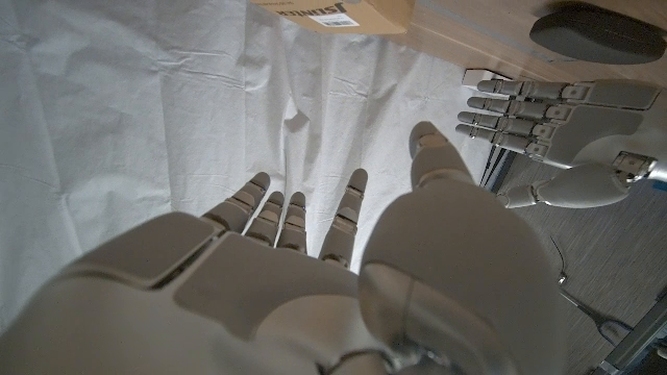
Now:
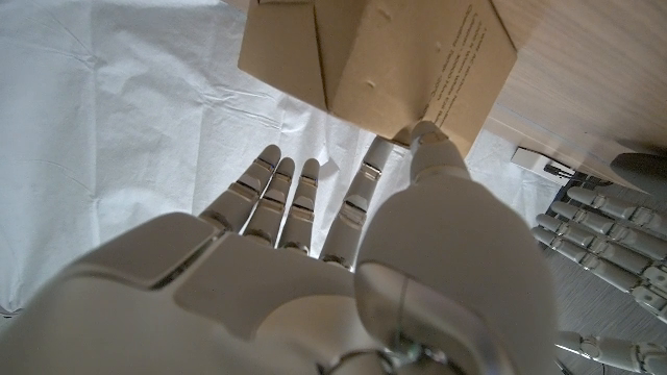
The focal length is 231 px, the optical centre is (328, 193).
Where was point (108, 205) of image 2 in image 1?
[79, 200]
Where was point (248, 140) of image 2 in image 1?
[213, 103]
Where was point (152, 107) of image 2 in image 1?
[104, 84]
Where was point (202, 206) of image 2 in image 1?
[181, 182]
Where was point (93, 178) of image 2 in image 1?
[55, 173]
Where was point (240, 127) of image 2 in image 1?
[202, 91]
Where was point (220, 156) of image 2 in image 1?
[188, 125]
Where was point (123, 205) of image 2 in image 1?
[96, 197]
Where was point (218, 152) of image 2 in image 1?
[185, 121]
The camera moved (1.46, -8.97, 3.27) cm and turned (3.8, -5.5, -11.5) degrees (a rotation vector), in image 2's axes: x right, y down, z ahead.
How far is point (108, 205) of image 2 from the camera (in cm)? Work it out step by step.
Match in image 1: (79, 200)
Lens distortion: small
Corrected for the turn = (79, 200) rotated by (-3.8, 5.5, 11.5) degrees = (125, 171)
Parallax in y = 171 − 205 = -34 px
Pixels from centre = 171 − 193 = -22 px
Depth = (focal length × move down − pixels from centre × move ahead) ÷ parallax = (231 × (-8.97) − (-22) × 3.27) ÷ (-34) = (-2072.07 − (-71.94)) ÷ (-34) = -2000.13 ÷ (-34) = 58.8 cm
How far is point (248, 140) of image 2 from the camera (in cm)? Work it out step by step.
Match in image 1: (213, 103)
Lens distortion: small, but non-square pixels can throw off triangulation
Depth ≈ 57.0 cm
